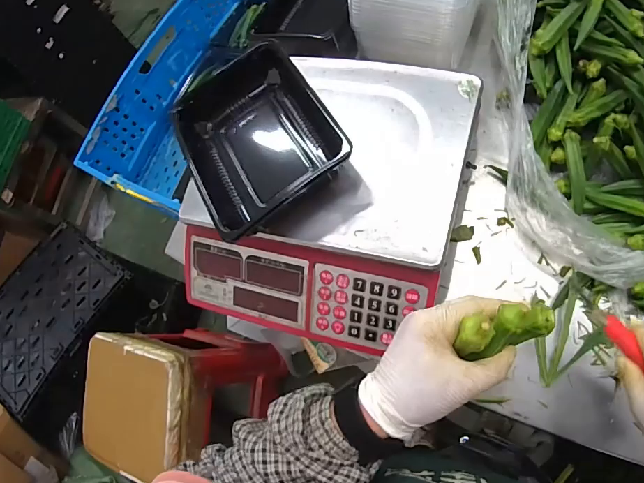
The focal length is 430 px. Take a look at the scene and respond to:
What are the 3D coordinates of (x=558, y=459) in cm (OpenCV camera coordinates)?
(62.1, 61.0, 93.5)

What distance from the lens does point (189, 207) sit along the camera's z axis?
0.46m

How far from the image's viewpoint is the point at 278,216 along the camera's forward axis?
43.0cm

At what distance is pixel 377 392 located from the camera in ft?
0.87

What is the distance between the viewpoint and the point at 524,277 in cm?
43.9

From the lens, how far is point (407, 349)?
26.4cm

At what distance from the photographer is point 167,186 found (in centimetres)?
91.9

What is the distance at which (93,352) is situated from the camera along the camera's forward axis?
0.95m

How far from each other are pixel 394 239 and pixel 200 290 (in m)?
0.25

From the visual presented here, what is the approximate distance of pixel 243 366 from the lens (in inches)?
44.23

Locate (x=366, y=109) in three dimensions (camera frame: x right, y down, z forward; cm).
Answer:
(4.0, -13.7, 43.1)

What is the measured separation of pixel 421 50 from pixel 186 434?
0.88 m

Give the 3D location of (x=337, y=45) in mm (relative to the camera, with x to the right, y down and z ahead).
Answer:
(5, -263, 541)

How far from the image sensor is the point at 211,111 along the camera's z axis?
480mm
